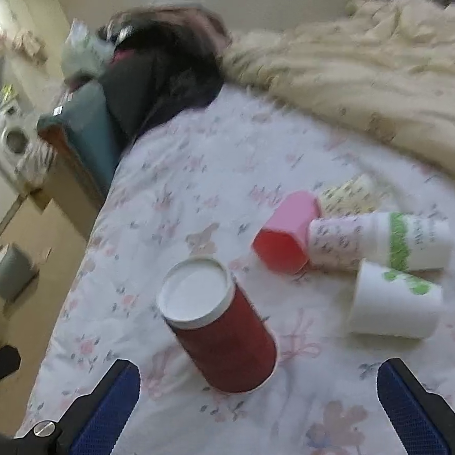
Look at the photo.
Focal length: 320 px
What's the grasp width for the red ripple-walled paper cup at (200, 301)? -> It's about 63 millimeters across.
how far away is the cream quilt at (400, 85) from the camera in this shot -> Maybe 455 millimeters.
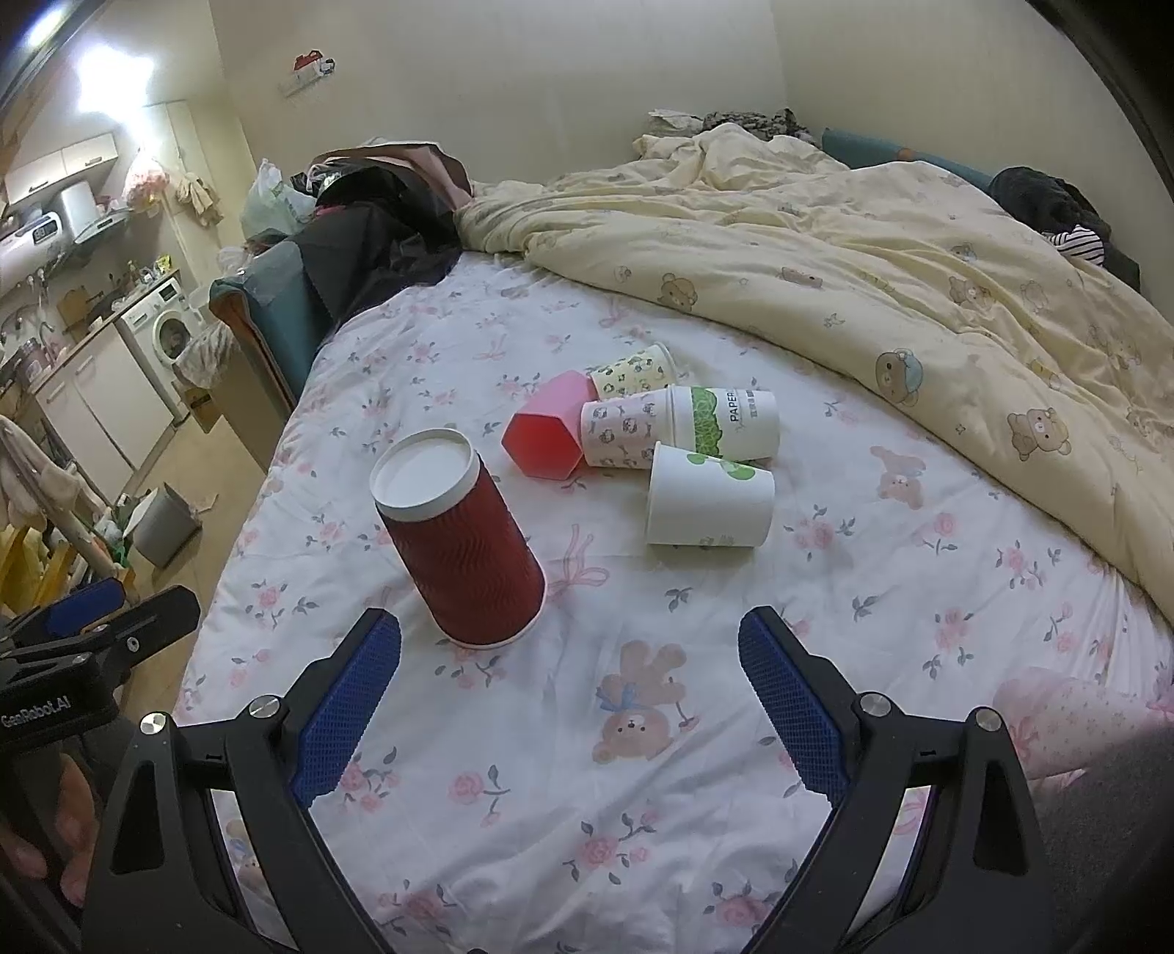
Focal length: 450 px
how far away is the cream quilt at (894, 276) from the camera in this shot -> Maybe 426 millimeters.
